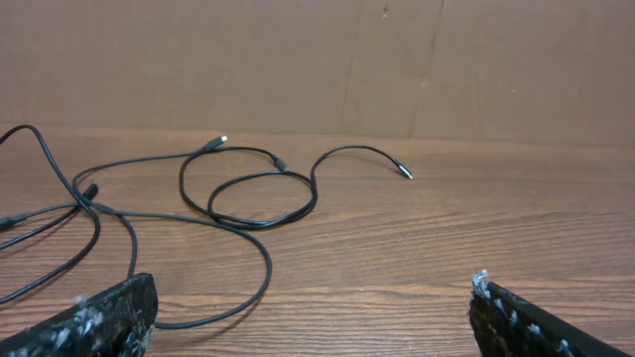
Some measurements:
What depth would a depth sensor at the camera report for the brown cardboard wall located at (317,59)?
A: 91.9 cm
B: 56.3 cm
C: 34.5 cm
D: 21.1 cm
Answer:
B
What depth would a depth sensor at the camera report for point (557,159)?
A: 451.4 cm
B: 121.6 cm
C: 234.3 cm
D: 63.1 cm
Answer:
D
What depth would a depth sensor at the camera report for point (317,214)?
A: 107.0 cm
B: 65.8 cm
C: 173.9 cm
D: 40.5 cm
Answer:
D
